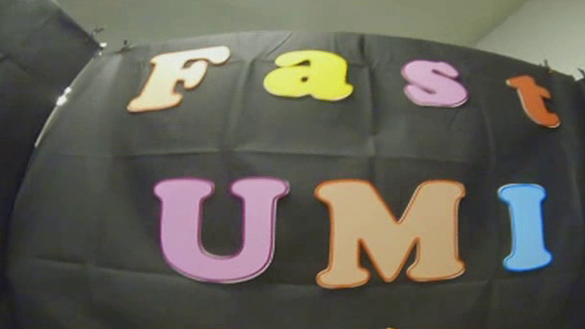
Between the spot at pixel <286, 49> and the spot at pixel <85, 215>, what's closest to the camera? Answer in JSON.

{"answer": "spot at pixel <85, 215>"}

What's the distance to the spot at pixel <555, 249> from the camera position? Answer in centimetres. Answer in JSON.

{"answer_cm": 52.6}

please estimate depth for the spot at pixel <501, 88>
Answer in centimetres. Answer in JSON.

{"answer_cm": 75.3}

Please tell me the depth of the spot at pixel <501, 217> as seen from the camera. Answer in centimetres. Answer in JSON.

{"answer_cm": 60.3}

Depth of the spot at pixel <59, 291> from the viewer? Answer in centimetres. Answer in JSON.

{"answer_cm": 57.4}

